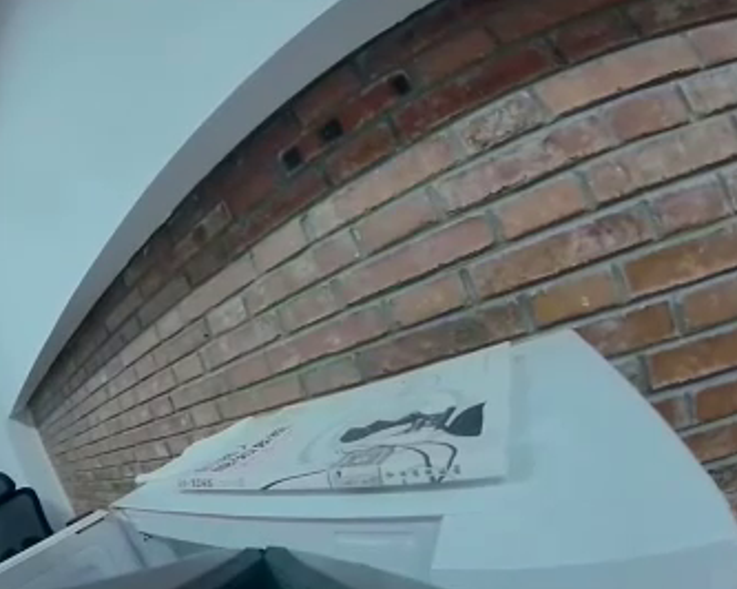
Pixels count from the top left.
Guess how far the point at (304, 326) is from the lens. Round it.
0.55 m.

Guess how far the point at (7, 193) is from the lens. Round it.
0.75 m.

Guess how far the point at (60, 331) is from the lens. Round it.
0.74 m.

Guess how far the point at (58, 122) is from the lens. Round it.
0.58 m.

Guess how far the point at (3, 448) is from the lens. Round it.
1.14 m.

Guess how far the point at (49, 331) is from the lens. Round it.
0.70 m.

